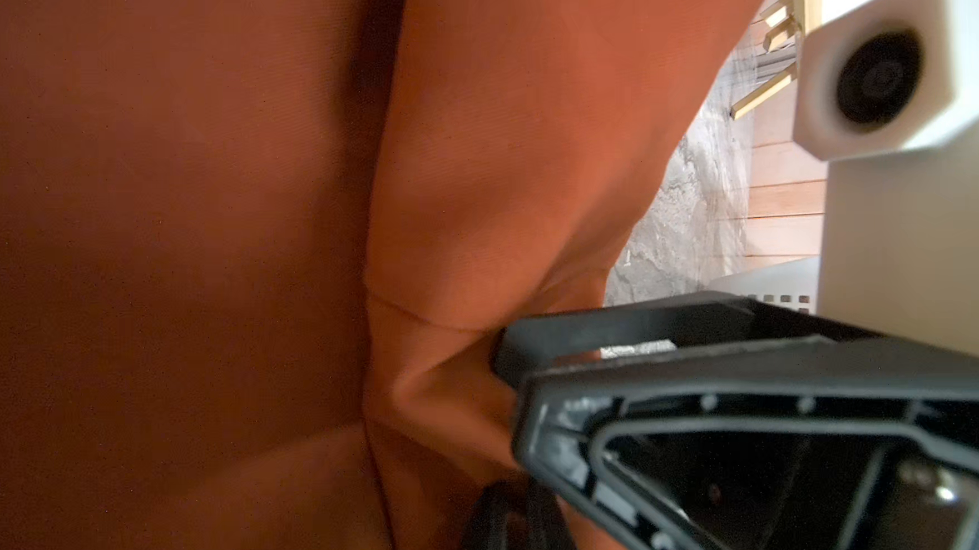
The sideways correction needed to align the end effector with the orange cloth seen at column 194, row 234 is 52 millimeters left.
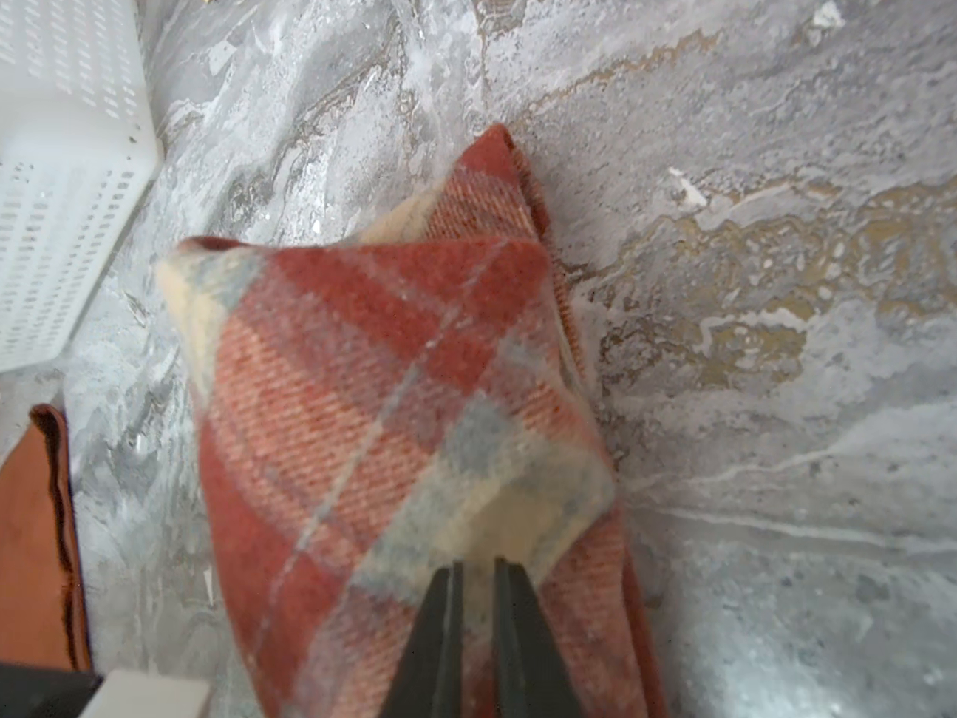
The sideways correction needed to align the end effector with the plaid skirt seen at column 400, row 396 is 20 millimeters left.
